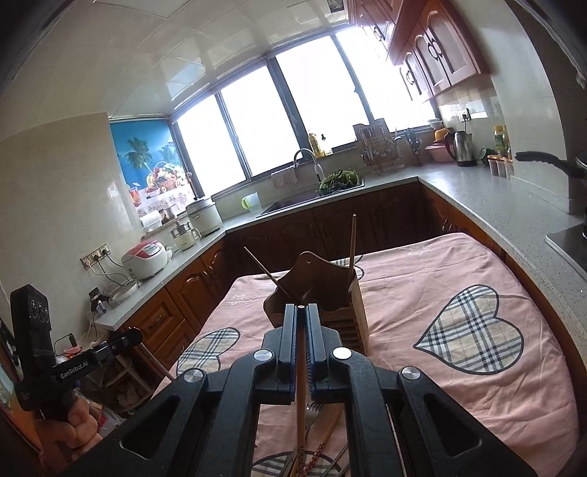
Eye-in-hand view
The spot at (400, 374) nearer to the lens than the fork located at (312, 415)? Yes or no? Yes
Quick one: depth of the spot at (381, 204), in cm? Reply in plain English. The camera sees the spot at (381, 204) at a depth of 129.1 cm.
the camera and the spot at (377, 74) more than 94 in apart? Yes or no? No
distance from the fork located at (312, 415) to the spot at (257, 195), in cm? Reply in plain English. Measured point to point, the fork located at (312, 415) and the spot at (257, 195) are 199.7 cm apart.
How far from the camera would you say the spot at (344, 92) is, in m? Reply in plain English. The depth of the spot at (344, 92) is 1.633 m.
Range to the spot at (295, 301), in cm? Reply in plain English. Along the camera's viewing axis, the spot at (295, 301) is 39.2 cm out.
